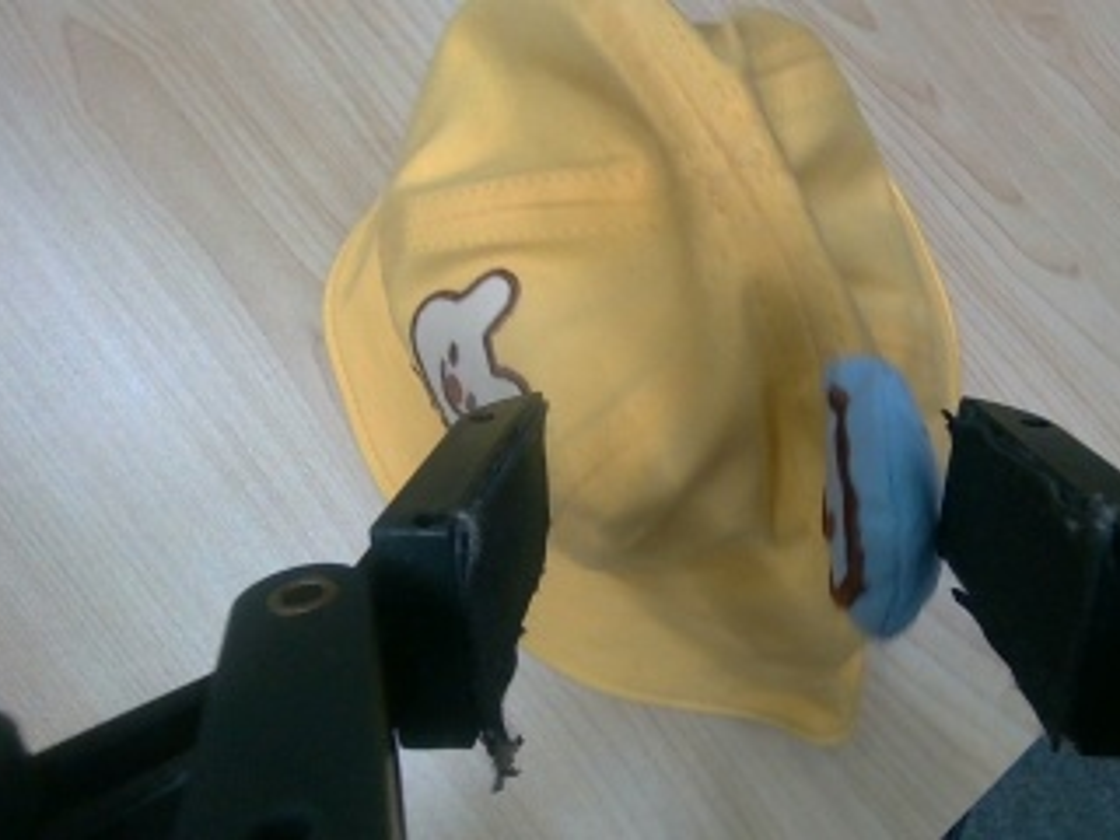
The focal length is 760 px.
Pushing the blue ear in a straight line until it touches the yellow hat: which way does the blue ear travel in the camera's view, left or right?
left
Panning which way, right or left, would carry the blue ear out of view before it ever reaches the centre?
left
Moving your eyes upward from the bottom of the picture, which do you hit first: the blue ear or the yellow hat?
the blue ear
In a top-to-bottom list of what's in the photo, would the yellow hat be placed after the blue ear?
no
